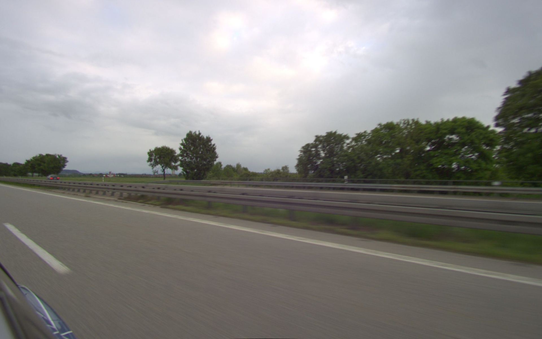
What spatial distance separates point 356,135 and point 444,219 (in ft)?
104

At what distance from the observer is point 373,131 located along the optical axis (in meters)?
37.8

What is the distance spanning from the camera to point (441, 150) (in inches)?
1597

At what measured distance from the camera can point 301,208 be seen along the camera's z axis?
7.74 meters

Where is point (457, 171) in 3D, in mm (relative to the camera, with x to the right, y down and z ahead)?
(23343, 334, 34449)

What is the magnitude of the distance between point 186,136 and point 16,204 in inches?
1487

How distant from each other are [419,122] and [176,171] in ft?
148

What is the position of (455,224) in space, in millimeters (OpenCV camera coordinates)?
(3616, 1035, 5390)

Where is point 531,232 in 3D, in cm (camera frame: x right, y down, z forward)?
(444, 104, 473)

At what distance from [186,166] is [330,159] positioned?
27.7m

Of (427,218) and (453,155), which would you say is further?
(453,155)

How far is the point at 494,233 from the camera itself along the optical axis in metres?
5.61

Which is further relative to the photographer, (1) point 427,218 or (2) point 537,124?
(2) point 537,124

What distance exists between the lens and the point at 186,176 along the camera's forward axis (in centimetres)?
4900

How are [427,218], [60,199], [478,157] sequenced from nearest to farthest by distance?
[427,218] → [60,199] → [478,157]

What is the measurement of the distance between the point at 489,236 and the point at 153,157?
58.4m

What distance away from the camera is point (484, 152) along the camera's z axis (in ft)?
108

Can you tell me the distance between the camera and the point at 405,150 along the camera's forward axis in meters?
34.1

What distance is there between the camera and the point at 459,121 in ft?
112

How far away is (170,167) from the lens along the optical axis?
56240 mm

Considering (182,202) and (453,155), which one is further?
(453,155)

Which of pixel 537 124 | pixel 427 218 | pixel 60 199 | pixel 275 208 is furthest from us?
pixel 537 124

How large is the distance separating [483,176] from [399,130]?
10.7 meters
